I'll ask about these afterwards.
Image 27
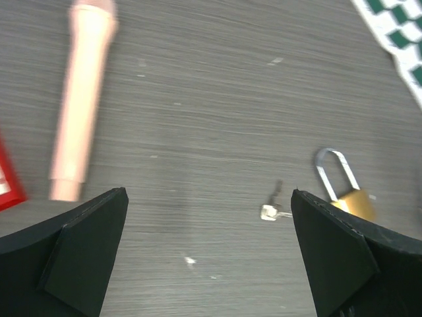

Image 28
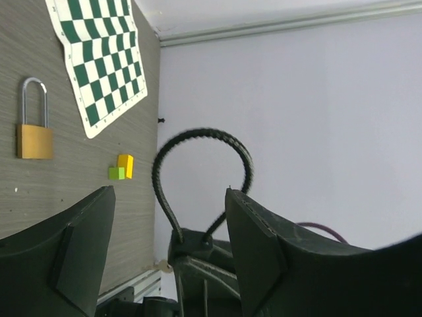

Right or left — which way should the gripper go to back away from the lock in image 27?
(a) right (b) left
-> b
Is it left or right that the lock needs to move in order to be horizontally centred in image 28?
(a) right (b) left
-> a
